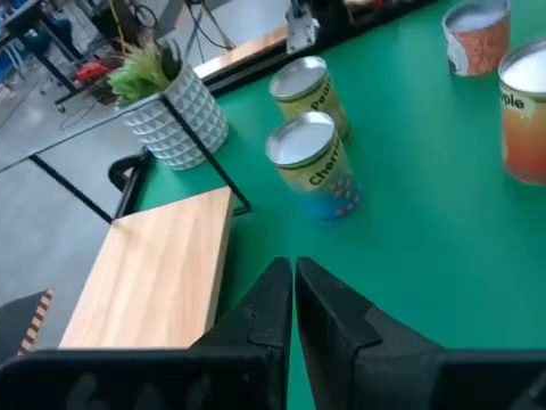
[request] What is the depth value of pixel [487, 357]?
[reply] 0.04 m
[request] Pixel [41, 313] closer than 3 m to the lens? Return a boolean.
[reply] true
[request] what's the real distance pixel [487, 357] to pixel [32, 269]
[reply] 2.93 m
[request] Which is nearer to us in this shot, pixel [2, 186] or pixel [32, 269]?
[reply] pixel [32, 269]
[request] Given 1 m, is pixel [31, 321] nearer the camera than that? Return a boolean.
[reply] false
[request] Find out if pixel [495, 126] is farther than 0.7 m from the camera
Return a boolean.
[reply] false
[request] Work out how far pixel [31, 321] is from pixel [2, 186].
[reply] 2.32 m
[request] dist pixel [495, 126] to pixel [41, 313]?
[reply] 2.40 m
